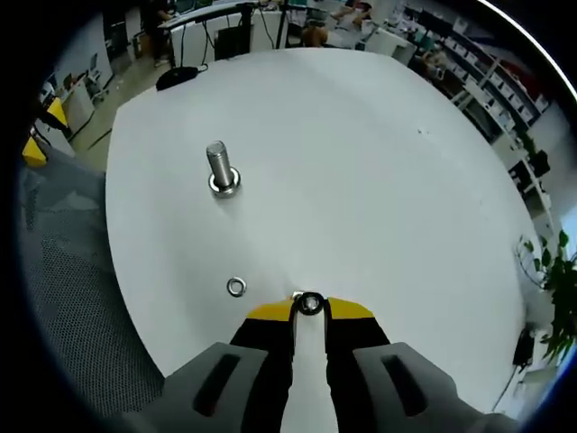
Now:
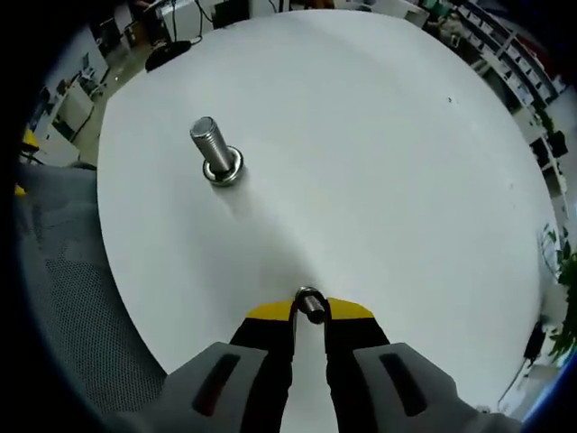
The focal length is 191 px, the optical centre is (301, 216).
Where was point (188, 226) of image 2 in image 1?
[191, 229]
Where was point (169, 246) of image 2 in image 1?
[172, 244]
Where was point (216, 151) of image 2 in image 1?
[222, 168]
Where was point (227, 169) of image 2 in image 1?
[228, 184]
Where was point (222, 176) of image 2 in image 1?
[223, 189]
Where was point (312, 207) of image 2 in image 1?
[294, 219]
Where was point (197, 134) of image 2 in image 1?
[212, 153]
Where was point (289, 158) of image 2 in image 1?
[277, 179]
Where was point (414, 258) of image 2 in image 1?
[381, 263]
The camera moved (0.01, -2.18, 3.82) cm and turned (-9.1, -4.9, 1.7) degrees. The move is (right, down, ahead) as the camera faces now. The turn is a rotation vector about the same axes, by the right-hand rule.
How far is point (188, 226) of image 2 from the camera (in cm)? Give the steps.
Same point in image 1: (191, 229)
Lens distortion: too large to triangulate
Estimated depth ~ 15.1 cm
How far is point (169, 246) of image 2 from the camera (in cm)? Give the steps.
Same point in image 1: (172, 244)
Lens distortion: too large to triangulate
Estimated depth ~ 14.4 cm
